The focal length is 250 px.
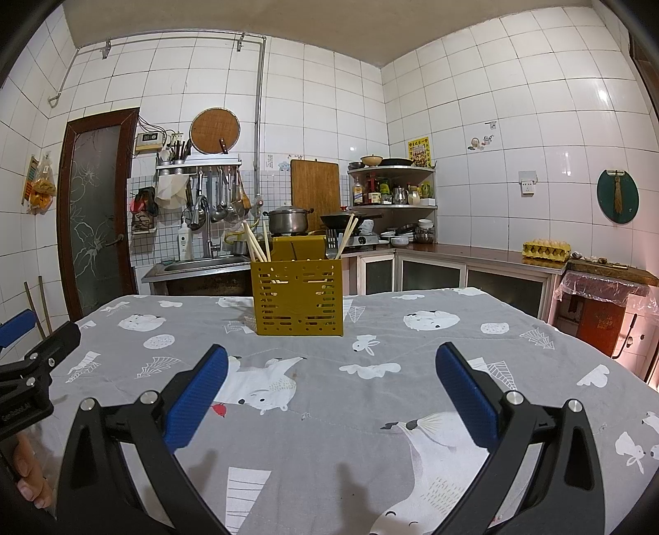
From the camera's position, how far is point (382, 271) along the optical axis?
1.670 metres

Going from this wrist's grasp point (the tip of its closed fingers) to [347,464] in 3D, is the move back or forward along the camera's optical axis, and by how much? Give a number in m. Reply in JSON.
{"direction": "forward", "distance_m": 0.032}

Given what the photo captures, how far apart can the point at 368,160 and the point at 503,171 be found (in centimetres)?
108.2

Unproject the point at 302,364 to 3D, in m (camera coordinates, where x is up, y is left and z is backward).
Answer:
(-0.128, 0.038, -0.328)

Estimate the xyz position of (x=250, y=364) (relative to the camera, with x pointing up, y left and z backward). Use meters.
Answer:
(-0.131, 0.112, -0.325)

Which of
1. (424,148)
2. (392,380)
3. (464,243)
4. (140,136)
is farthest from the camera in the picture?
(424,148)

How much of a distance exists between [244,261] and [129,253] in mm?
878

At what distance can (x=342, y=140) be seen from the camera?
2035 mm

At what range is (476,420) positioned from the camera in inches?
2.48

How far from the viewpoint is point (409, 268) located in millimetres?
1625

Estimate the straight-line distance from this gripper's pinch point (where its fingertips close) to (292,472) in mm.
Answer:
130

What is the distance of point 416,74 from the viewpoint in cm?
180.2

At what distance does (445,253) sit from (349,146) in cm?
132.6

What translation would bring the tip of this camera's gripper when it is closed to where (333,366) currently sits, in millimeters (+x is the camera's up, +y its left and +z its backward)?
(-92, -3, -191)

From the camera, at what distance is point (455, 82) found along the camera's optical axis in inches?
59.12

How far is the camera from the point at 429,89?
1738 mm

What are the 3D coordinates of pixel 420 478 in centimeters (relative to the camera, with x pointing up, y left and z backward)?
(-16.1, -7.0, -13.7)

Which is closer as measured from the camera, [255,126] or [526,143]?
[526,143]

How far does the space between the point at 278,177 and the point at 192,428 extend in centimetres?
190.4

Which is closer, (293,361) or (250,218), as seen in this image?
(293,361)

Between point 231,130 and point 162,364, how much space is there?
173.3cm

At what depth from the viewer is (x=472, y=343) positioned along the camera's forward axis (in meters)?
0.347

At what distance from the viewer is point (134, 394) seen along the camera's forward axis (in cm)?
21.4

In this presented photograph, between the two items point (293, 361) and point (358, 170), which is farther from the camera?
point (358, 170)

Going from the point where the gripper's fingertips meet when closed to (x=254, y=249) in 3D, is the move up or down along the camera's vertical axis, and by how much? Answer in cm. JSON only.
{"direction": "up", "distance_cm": 7.5}

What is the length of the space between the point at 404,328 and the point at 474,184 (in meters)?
1.729

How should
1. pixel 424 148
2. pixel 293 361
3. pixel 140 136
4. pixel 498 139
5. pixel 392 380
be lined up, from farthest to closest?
pixel 424 148 > pixel 498 139 > pixel 140 136 > pixel 293 361 > pixel 392 380
